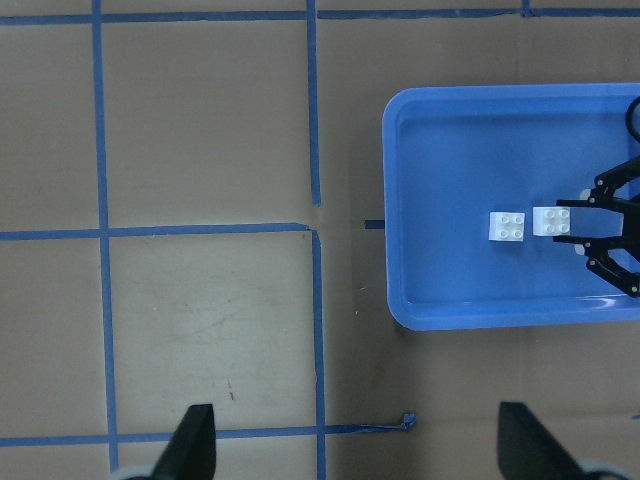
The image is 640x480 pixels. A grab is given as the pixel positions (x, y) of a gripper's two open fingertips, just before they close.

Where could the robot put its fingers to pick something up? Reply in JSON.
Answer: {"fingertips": [[488, 250], [515, 202]]}

